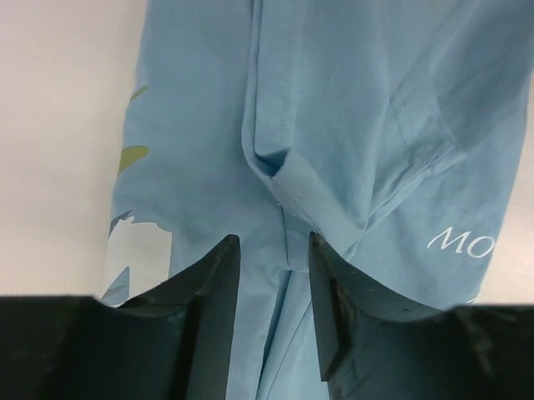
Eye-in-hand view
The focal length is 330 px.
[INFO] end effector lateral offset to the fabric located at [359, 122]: 4.5 cm right.
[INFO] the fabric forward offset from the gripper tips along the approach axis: 6.3 cm.
